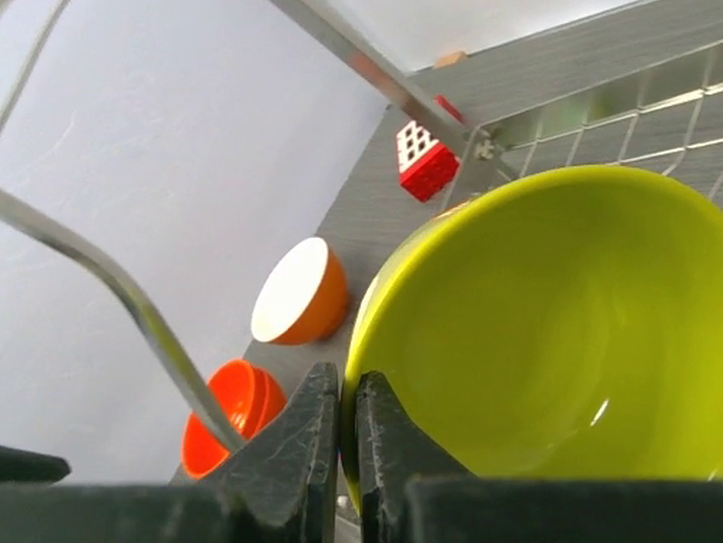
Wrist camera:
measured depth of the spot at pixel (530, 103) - 22.2 inches.
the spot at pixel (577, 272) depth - 7.0 inches.
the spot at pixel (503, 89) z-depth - 24.2 inches.
